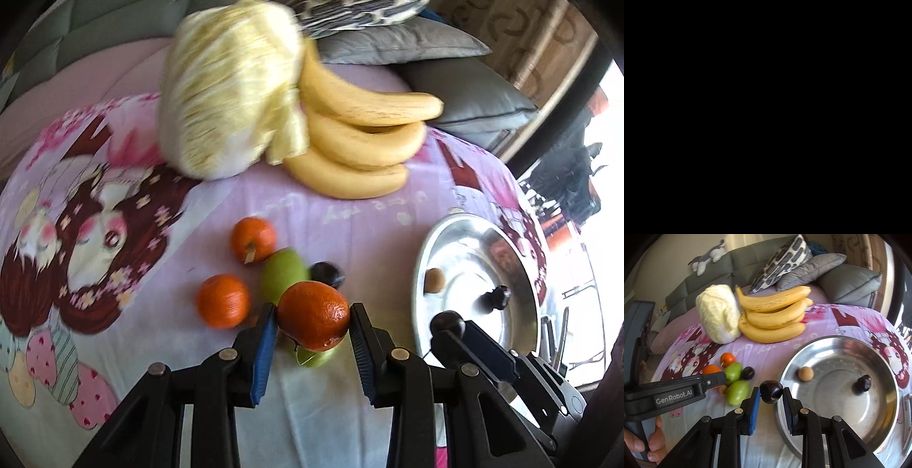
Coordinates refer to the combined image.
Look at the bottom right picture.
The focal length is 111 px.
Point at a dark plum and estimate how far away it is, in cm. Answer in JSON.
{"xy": [771, 391], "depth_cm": 11.8}
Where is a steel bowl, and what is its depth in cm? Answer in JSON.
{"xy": [836, 340], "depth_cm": 19.2}
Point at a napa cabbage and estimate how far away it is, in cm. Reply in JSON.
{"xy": [718, 320], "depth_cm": 22.3}
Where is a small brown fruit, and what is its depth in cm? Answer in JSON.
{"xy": [723, 389], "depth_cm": 19.9}
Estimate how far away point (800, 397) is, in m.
0.17
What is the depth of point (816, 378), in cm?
18.9
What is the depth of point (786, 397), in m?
0.10
